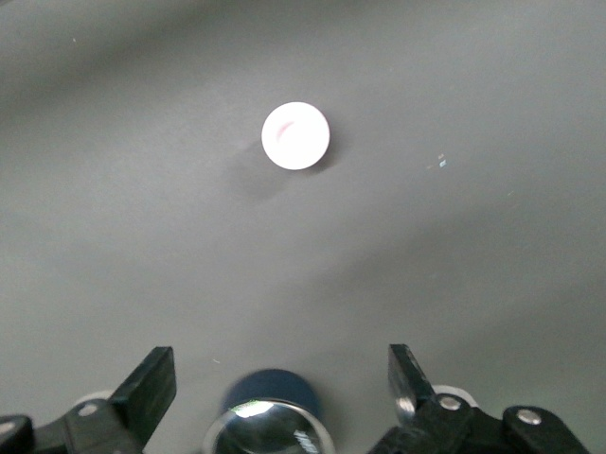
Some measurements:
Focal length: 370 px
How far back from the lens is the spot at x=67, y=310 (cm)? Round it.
54 centimeters
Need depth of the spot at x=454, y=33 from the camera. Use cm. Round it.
49 centimeters
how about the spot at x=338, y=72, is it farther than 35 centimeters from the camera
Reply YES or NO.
YES
